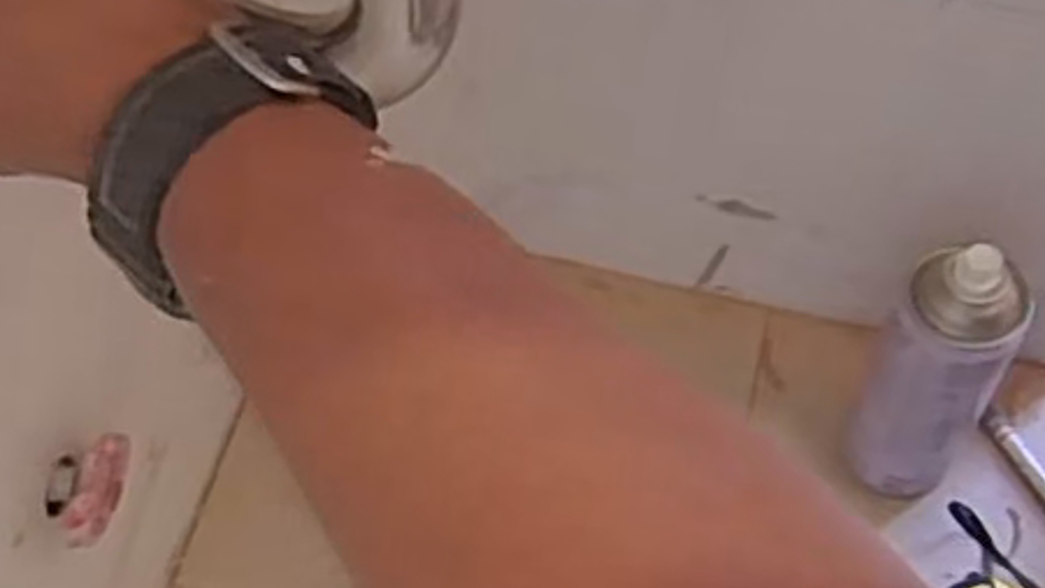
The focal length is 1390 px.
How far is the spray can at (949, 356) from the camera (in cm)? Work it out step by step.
Edges: (996, 247), (875, 496)
Real size ≈ 14.5 cm
Size in the image = √((996 − 875)² + (496 − 247)²) = 277 px
Depth = focal length × real size / size in the image = 1390 × 14.5 / 277 = 72.8 cm
